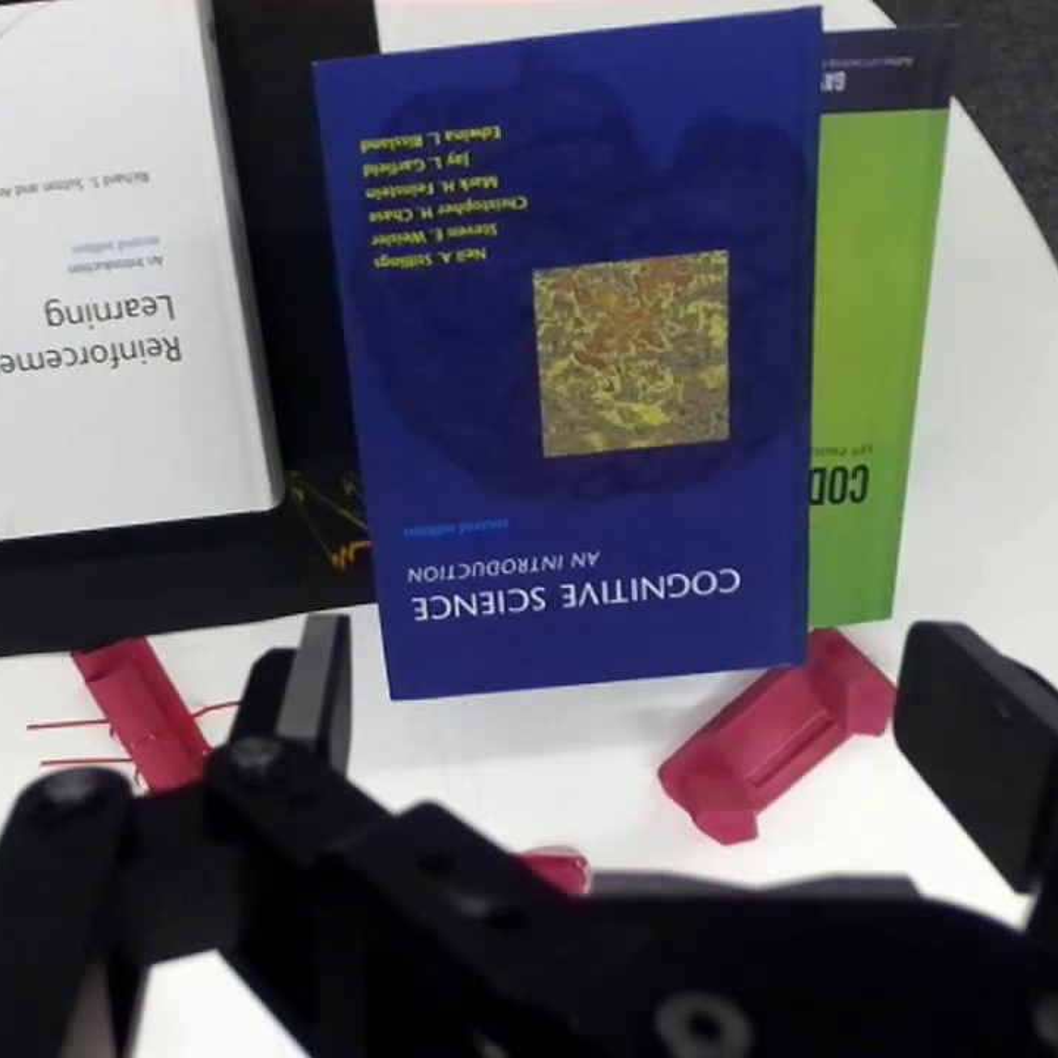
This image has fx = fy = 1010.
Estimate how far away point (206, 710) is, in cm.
58.1
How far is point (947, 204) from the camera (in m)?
0.498
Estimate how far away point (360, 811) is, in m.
0.106
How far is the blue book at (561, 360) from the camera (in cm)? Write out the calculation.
Actual span ≈ 18.2 cm
Endpoints: (352, 383), (809, 335)
Span in pixels = √((809 - 352)² + (383 - 335)²) = 460 px
Distance = focal length × actual span / span in pixels = 1010 × 18.2 / 460 = 40.0 cm
